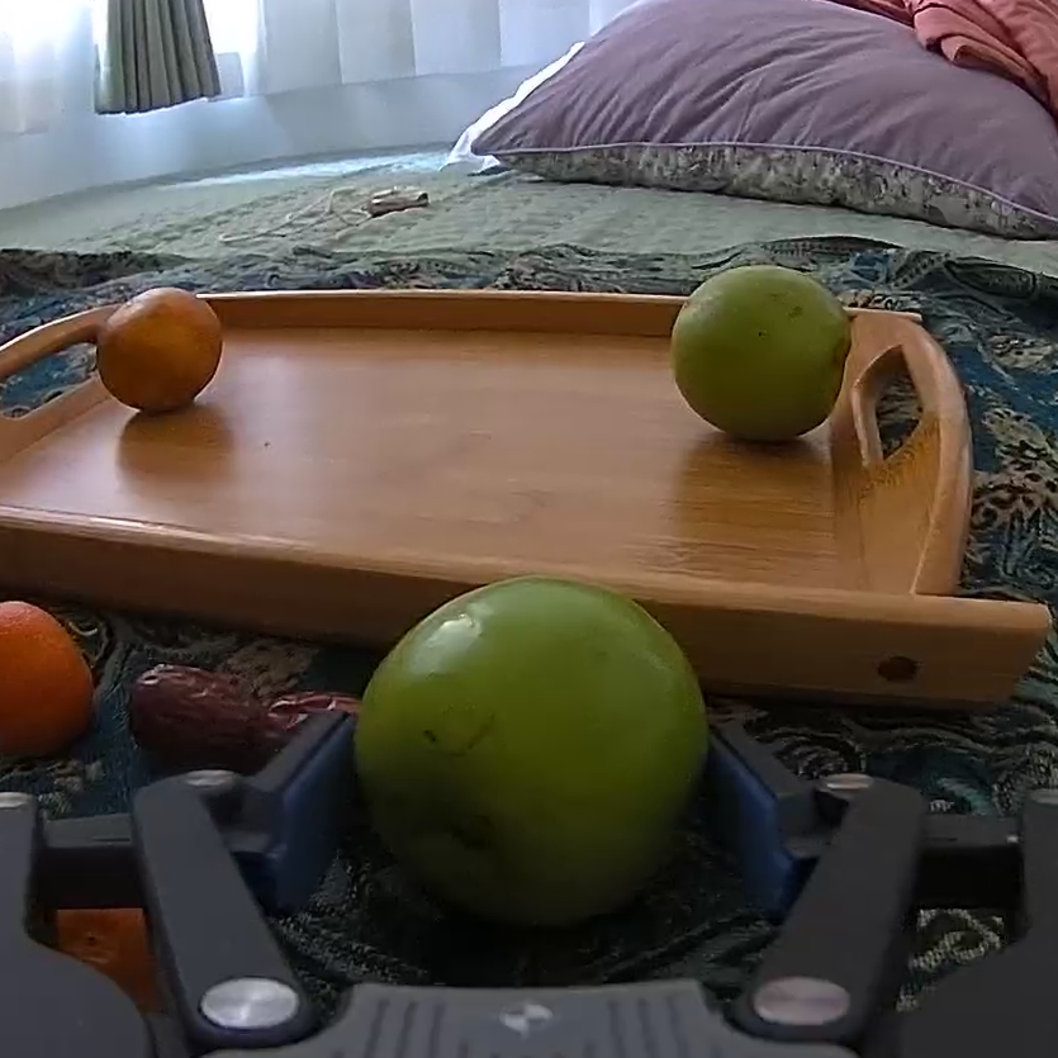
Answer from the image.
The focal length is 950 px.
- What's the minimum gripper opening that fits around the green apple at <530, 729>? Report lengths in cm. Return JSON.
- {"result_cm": 4.5}
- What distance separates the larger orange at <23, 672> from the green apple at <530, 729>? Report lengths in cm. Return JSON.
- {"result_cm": 12.2}
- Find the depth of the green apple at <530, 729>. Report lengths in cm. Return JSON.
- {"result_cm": 11.4}
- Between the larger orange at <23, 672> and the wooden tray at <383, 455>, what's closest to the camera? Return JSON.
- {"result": "larger orange"}
